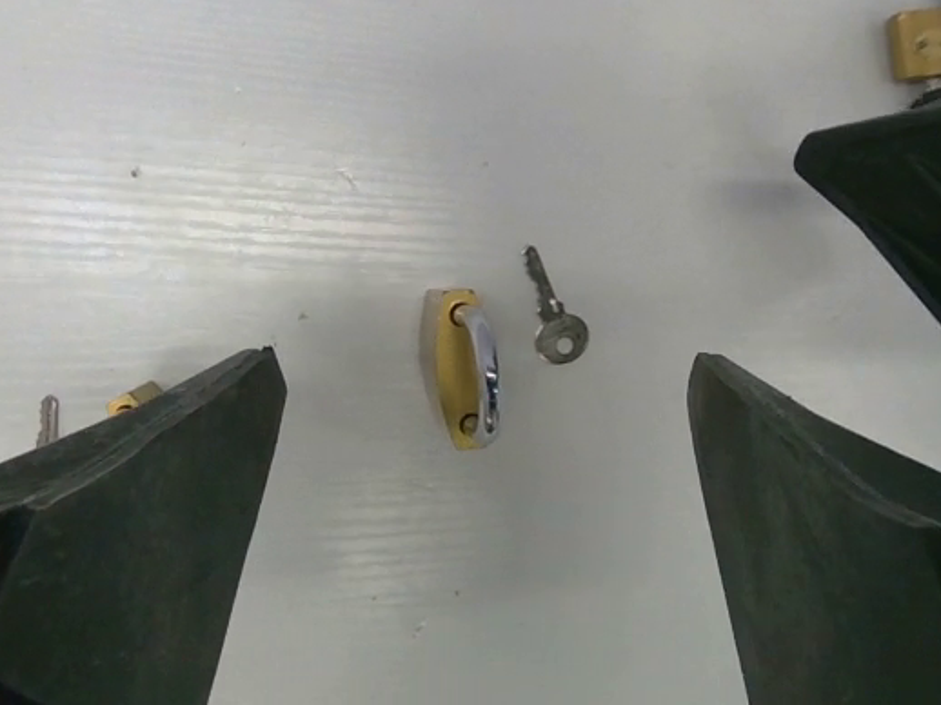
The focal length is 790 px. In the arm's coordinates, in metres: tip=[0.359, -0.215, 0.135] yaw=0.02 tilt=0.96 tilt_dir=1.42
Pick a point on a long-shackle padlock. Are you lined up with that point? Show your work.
Long-shackle padlock: at (931, 33)
Spot straight below the gripper: (432, 348)
Error right in the image ≈ 0.195 m
Error up in the image ≈ 0.120 m
Image right, in the arm's axes = (cos(yaw), sin(yaw)) = (cos(0.02), sin(0.02)) = (1.000, 0.020)
Image up, in the arm's axes = (-sin(yaw), cos(yaw)) = (-0.020, 1.000)
Move = error right × image right + error up × image up = 0.195 × (1.000, 0.020) + 0.120 × (-0.020, 1.000) = (0.193, 0.124) m
New position = tip + move = (0.359, -0.215) + (0.193, 0.124) = (0.552, -0.091) m
Length of the move = √(0.193² + 0.124²) = 0.229 m
Lined up (within 0.02 m)? 0.229 ≥ 0.02, so no
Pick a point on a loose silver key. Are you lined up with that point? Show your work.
Loose silver key: at (554, 317)
Spot straight below the gripper: (432, 348)
Error right in the image ≈ 0.047 m
Error up in the image ≈ 0.009 m
Image right, in the arm's axes = (cos(yaw), sin(yaw)) = (cos(0.02), sin(0.02)) = (1.000, 0.020)
Image up, in the arm's axes = (-sin(yaw), cos(yaw)) = (-0.020, 1.000)
Move = error right × image right + error up × image up = 0.047 × (1.000, 0.020) + 0.009 × (-0.020, 1.000) = (0.047, 0.010) m
New position = tip + move = (0.359, -0.215) + (0.047, 0.010) = (0.406, -0.205) m
Length of the move = √(0.047² + 0.010²) = 0.048 m
Lined up (within 0.02 m)? 0.048 ≥ 0.02, so no
